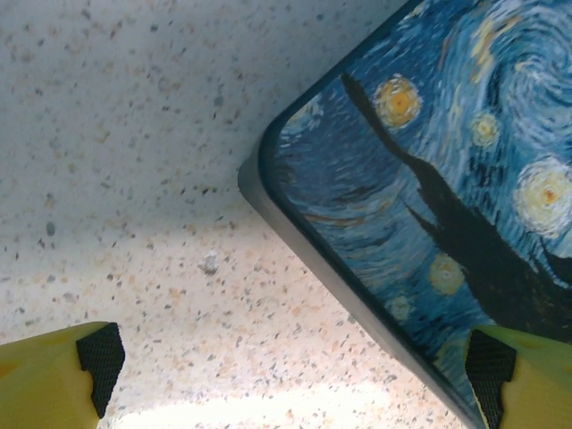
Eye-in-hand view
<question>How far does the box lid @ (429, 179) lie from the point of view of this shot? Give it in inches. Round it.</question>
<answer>4</answer>
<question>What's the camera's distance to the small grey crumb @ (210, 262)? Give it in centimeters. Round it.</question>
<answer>15</answer>
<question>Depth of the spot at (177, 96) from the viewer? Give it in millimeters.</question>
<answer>147</answer>
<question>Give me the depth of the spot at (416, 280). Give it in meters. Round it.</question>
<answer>0.09</answer>
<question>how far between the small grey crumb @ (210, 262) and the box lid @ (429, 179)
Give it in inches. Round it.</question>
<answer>4</answer>
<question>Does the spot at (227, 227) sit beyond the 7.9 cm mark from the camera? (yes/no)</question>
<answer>yes</answer>
